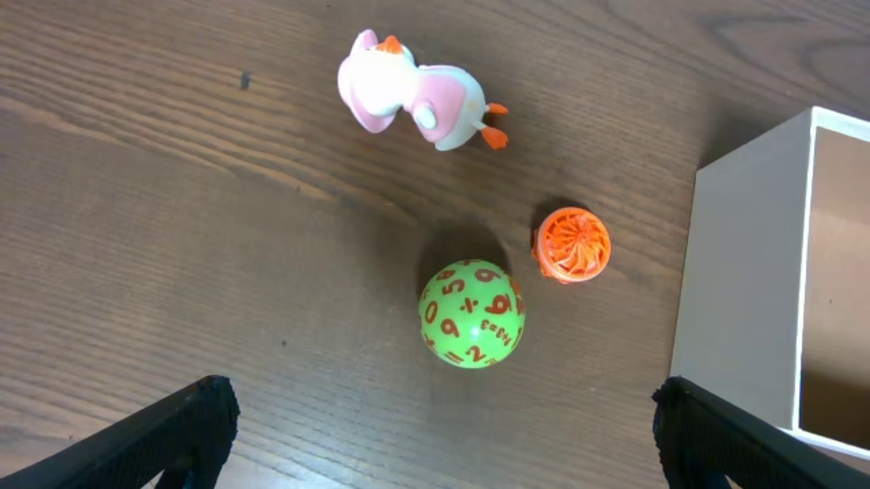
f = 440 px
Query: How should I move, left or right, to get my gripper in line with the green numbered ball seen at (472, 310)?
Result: Right
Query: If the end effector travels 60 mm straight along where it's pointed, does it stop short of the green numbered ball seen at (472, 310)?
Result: Yep
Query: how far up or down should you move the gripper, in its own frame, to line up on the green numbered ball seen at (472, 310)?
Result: Down: 68 mm
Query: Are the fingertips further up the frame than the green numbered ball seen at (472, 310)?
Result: Nope
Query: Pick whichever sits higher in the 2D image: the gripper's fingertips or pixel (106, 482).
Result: The gripper's fingertips
